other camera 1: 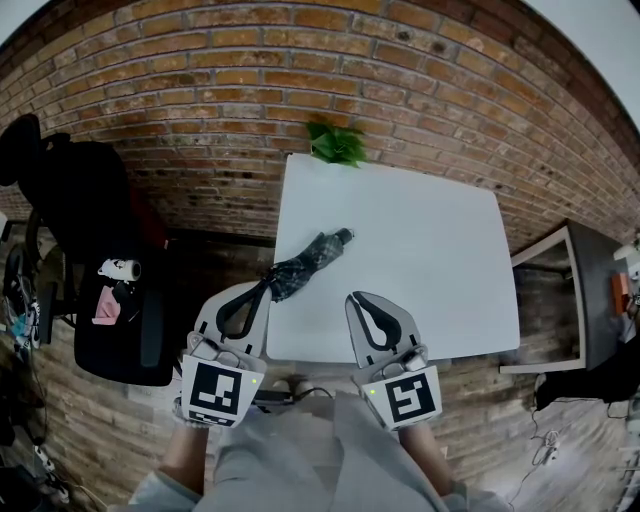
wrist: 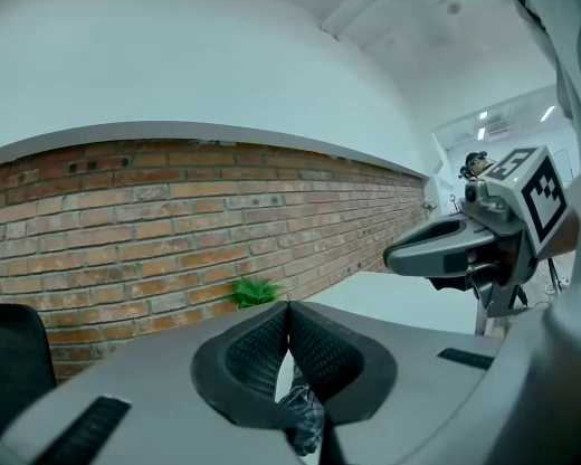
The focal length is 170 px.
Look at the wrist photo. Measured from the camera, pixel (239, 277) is five hundred ninety-nine millimetres away.
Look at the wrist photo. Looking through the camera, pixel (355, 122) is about eight hundred seventy-five millimetres away.
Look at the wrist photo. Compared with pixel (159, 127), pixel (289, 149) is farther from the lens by three hundred ninety-two millimetres.
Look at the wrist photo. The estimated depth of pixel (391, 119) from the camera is one thousand two hundred forty-one millimetres.
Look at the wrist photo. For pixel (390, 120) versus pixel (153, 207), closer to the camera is pixel (153, 207).
